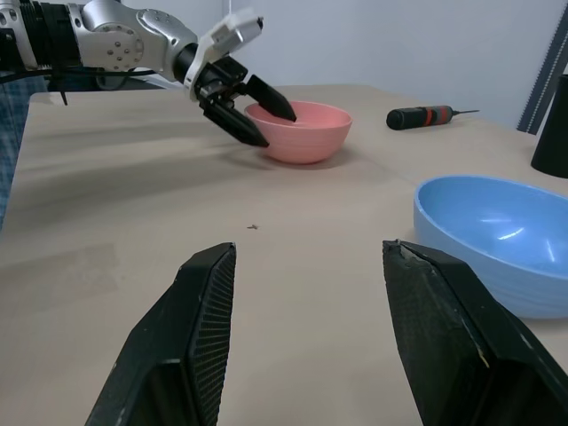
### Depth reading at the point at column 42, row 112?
539 millimetres

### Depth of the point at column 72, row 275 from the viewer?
234 millimetres

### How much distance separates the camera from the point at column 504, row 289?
191 millimetres

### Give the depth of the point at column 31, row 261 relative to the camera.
242 millimetres

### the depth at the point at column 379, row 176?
411 millimetres

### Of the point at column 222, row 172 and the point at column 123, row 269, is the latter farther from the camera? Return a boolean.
false

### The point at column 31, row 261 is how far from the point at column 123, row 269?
65 millimetres

